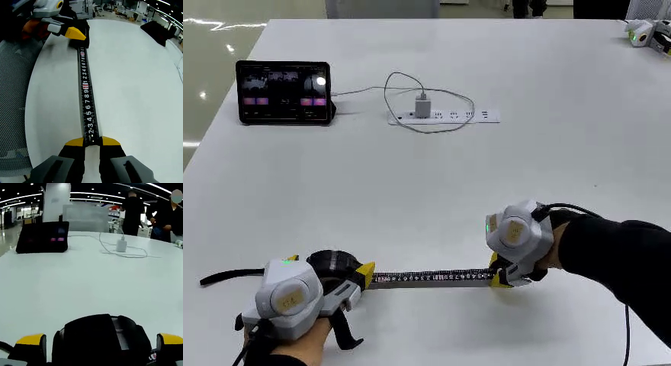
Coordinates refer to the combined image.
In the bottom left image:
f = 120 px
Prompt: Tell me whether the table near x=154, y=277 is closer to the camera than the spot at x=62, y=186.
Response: yes

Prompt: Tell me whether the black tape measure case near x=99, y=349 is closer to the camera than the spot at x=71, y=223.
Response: yes

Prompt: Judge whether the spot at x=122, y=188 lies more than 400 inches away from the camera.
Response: no

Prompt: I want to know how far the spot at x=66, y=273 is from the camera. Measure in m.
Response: around 0.330 meters

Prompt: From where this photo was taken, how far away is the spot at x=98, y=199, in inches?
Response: around 207.3 inches

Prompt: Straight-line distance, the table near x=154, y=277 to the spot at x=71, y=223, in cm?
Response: around 99.2 centimeters

